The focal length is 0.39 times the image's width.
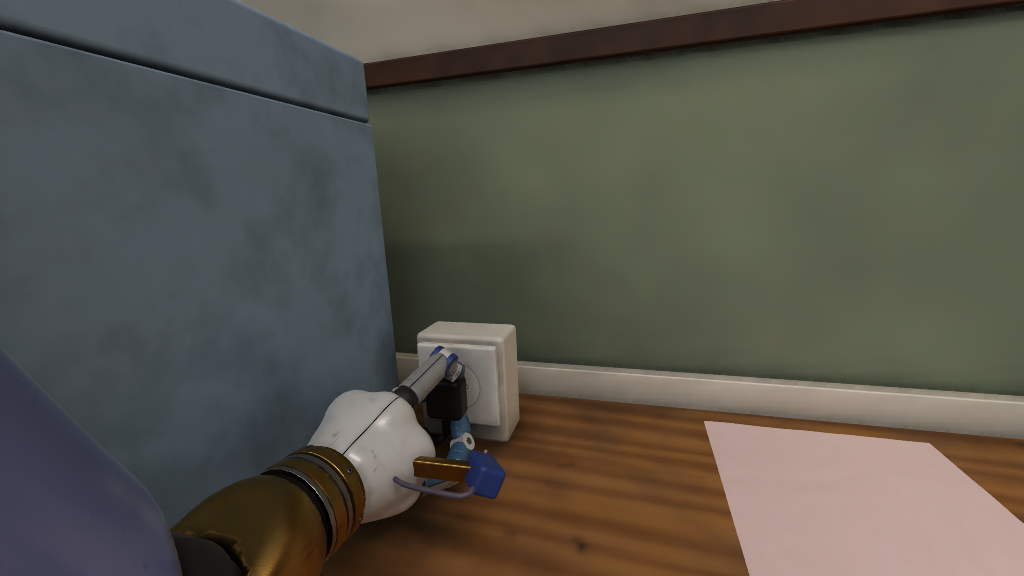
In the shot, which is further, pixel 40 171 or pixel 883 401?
pixel 883 401

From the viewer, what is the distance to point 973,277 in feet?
1.334

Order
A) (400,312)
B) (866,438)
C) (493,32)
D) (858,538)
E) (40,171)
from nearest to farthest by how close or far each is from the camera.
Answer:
(40,171) → (858,538) → (866,438) → (493,32) → (400,312)

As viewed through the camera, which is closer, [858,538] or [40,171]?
[40,171]

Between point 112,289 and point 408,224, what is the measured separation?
36.6 centimetres

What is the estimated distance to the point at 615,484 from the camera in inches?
14.41

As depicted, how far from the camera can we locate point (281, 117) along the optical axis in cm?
31.2

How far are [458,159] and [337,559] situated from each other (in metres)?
0.424

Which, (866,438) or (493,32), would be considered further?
(493,32)

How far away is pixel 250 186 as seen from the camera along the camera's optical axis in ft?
0.946

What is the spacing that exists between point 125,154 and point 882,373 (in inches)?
25.79

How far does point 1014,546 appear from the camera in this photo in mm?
287

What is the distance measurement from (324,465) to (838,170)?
515mm

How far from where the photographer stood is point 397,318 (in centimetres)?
59.9

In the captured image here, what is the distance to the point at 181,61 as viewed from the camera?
243 mm

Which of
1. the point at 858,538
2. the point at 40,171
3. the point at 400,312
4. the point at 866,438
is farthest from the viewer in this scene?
the point at 400,312

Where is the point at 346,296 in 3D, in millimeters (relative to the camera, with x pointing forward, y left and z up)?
(387, 152, -8)

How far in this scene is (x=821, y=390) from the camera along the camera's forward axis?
44.9cm

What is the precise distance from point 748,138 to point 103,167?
510 millimetres

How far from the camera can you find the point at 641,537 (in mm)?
309

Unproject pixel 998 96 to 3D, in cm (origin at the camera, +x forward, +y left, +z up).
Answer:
(37.4, -43.4, 17.1)

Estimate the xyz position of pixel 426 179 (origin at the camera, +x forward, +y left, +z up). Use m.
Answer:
(0.542, 0.110, 0.140)

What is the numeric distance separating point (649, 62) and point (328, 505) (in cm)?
48.3
